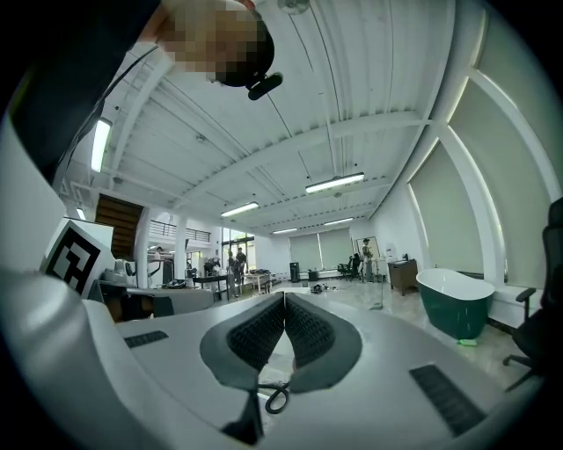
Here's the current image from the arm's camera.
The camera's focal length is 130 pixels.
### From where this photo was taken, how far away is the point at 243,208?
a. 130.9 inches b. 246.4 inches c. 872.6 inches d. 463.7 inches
a.

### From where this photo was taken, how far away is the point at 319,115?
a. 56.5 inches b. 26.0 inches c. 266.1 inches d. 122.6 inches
a.

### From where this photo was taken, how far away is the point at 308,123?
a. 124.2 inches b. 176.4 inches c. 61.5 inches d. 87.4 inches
c.

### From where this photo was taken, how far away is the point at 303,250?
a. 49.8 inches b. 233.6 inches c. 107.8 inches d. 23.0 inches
b.

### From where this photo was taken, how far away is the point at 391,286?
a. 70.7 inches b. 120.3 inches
b.

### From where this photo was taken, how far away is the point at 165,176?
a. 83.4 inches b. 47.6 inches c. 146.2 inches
a.

